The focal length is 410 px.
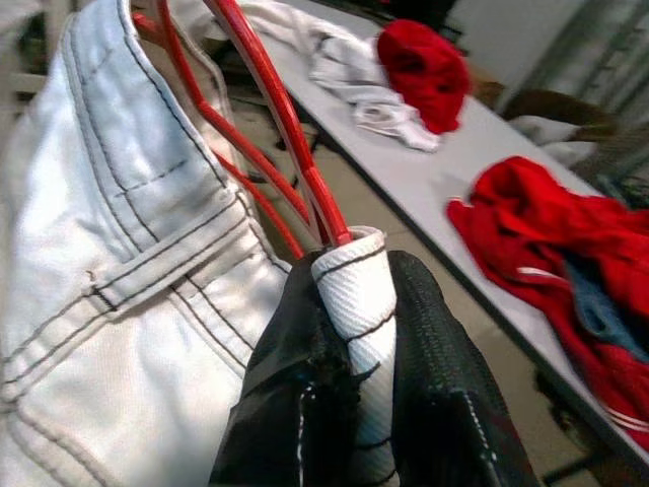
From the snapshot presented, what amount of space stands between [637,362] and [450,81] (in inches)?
19.01

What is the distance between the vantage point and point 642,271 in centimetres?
42.2

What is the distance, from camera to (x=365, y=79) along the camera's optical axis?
67.5 centimetres

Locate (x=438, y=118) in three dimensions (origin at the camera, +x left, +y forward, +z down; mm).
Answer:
(-198, 698, -200)

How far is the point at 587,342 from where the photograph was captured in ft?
1.333

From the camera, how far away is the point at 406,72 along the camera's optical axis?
64.7 centimetres

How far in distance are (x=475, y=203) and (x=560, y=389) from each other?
10.69 inches

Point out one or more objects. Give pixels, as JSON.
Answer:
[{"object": "red wire hanger", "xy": [264, 122]}]

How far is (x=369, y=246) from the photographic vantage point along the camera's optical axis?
69 millimetres

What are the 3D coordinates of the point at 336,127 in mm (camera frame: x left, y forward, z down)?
(-20, 609, -161)

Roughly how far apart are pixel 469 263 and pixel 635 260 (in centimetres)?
16.8

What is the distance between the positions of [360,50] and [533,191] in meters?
0.379

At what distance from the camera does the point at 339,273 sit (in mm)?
66

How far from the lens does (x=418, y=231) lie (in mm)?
497

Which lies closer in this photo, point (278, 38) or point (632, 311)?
point (632, 311)

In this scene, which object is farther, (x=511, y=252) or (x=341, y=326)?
(x=511, y=252)

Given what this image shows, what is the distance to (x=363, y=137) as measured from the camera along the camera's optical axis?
0.625 m

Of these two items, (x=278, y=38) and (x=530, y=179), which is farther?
(x=278, y=38)
